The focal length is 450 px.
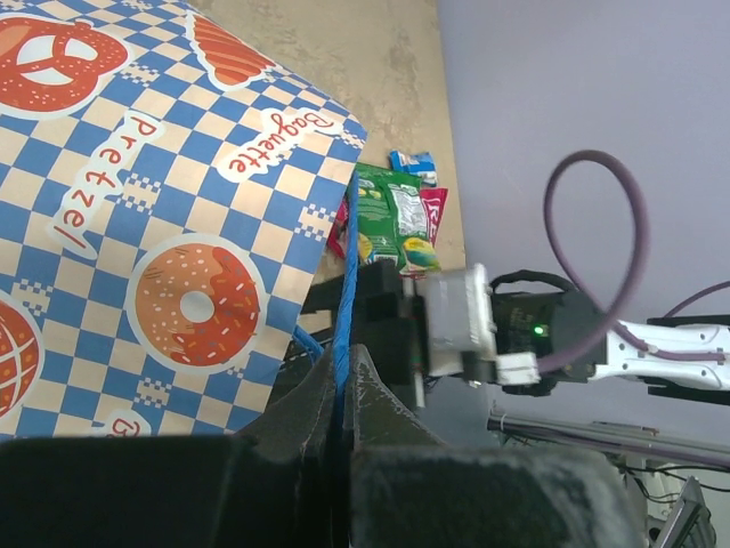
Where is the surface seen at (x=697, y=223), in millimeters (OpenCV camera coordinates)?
(521, -87, 699)

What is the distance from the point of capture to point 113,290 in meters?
0.149

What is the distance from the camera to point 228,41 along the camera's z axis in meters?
0.196

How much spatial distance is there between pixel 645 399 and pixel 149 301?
867 millimetres

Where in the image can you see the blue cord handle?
(345, 307)

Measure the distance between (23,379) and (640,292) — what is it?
2.794 ft

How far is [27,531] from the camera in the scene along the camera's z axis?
2.9 cm

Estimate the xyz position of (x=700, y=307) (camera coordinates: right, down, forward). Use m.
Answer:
(0.534, 0.048, 0.710)

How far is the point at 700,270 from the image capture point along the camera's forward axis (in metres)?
0.705

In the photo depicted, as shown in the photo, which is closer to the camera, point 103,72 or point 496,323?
point 103,72

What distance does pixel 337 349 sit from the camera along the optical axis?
0.441ft

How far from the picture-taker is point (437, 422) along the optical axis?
0.800 metres

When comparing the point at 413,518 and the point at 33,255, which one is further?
the point at 33,255

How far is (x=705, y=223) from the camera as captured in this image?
0.692 metres

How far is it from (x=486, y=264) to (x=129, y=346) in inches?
33.55

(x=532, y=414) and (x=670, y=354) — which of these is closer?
(x=670, y=354)

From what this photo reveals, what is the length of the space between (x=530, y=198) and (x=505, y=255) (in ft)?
0.407

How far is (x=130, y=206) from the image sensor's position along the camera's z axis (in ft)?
0.491
